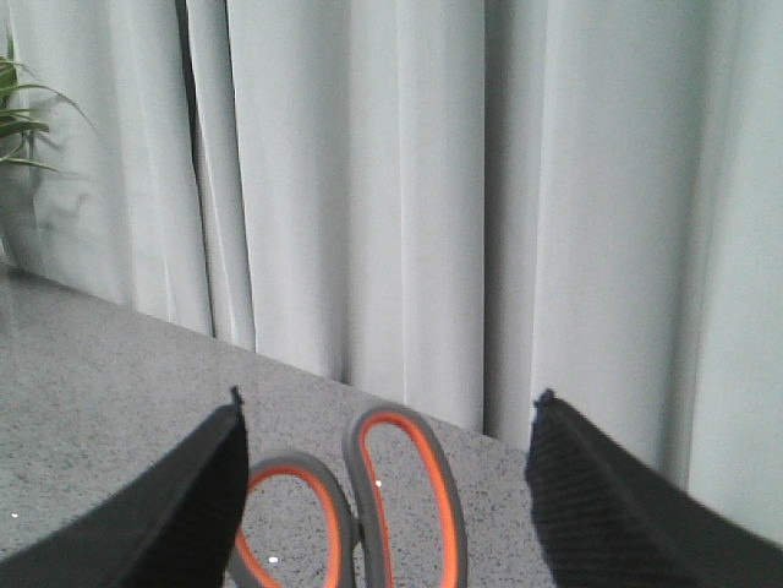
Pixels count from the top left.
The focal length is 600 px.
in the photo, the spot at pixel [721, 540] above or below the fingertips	below
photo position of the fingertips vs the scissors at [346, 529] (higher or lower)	higher
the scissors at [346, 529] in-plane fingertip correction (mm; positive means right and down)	[-16, 70]
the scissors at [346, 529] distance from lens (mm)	192
